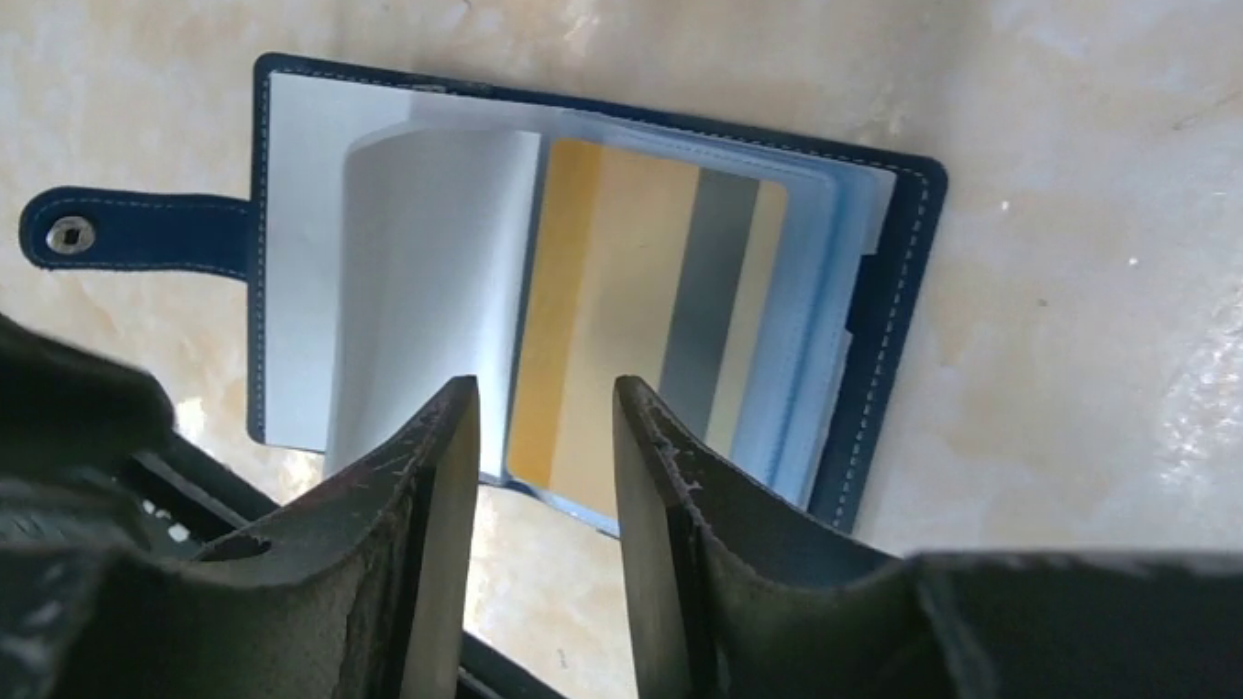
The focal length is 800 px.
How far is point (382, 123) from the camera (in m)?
0.182
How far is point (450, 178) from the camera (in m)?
0.183
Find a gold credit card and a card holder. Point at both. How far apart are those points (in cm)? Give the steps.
Gold credit card: at (660, 230), depth ≈ 17.0 cm
Card holder: at (380, 241), depth ≈ 18.7 cm
Offset in the image plane ≈ 6.4 cm
Depth offset = 18.7 - 17.0 = 1.7 cm
Distance = √(offset in the image plane² + depth offset²) = √(6.4² + 1.7²) = 6.6 cm
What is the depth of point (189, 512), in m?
0.298
